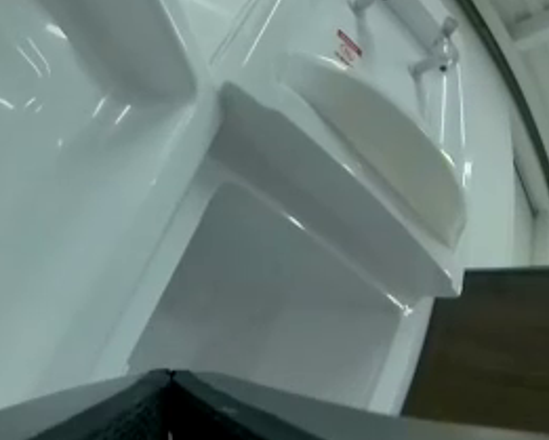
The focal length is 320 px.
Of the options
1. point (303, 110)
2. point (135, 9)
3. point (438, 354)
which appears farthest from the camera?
point (438, 354)

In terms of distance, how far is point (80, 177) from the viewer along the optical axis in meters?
0.128

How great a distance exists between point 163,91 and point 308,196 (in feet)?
0.426

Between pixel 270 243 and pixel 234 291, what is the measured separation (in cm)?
11.3

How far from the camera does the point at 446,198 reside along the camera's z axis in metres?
0.267

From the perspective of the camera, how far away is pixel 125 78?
145 millimetres

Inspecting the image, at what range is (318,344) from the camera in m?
0.341

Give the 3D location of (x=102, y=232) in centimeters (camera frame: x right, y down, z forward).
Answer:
(-7.8, 0.6, 13.1)

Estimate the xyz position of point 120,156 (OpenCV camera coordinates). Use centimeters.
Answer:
(-7.4, -3.2, 14.1)

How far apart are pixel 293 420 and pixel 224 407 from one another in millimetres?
19

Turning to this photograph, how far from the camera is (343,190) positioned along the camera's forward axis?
234 mm

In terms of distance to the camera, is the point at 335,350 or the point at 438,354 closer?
the point at 335,350

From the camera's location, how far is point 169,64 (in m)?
0.145

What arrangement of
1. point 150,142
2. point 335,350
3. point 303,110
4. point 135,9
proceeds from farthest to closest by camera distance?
point 335,350 → point 303,110 → point 150,142 → point 135,9

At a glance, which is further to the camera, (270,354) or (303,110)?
(270,354)

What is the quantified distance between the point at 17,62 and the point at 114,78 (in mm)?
53

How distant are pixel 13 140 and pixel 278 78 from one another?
159 millimetres

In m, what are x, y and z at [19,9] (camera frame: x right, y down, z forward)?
(-0.097, -0.091, 0.087)

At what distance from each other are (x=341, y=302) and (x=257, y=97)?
22.3 cm

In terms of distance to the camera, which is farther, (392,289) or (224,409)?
(392,289)

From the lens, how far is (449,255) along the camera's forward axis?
30.2 centimetres

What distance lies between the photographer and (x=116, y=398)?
0.251 feet

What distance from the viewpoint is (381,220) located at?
0.831ft
